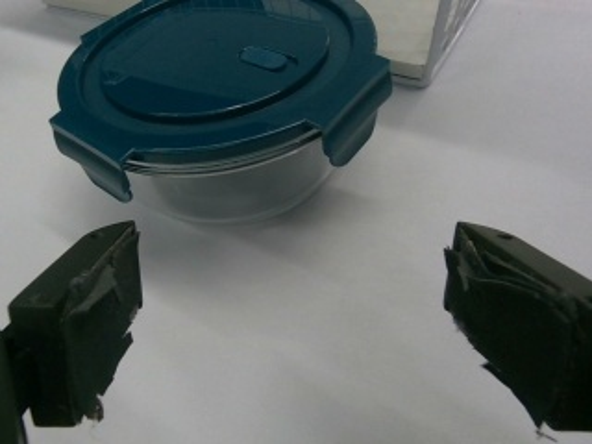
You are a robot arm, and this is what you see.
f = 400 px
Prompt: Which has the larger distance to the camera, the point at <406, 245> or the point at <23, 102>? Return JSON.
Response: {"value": "point at <23, 102>"}

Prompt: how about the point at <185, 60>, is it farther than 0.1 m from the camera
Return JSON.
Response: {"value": true}

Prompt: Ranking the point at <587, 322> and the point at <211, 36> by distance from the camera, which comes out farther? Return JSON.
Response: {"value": "point at <211, 36>"}

